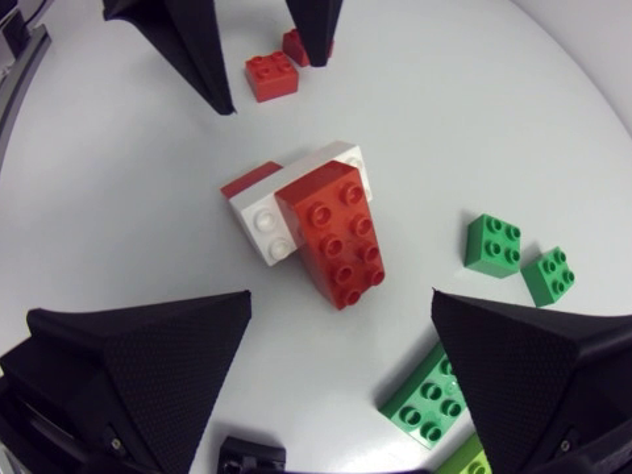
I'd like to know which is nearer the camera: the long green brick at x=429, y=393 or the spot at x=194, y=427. the spot at x=194, y=427
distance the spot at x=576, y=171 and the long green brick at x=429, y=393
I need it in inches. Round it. ~11 in
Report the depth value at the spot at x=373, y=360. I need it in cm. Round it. ~15 cm
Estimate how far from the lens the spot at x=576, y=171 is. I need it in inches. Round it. ~9 in
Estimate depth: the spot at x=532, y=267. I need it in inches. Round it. ~6 in
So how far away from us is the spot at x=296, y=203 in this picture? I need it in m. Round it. ~0.11 m
